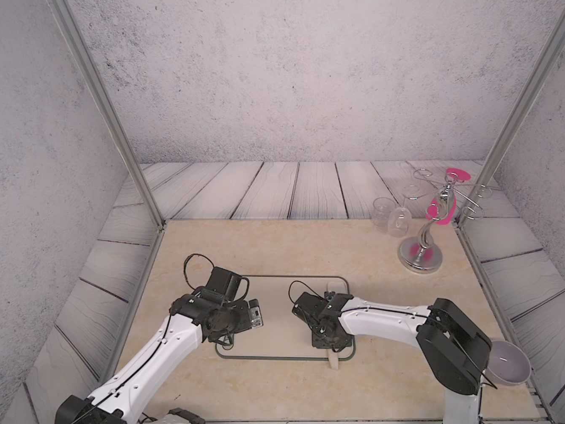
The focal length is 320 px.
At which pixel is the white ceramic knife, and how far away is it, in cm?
(334, 358), 86.6 cm
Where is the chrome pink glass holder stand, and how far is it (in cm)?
(415, 255), 111.8 cm
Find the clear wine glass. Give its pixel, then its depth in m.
(399, 220), 1.037 m
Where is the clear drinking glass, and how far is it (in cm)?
(381, 206), 121.9 cm
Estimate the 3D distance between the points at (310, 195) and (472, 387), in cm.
83.5
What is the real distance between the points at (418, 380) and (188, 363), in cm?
62.5
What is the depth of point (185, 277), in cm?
67.5
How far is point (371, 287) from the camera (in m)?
1.043
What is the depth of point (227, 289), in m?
0.656
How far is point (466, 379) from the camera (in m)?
0.477
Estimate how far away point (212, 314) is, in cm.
57.6
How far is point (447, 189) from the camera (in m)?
0.899
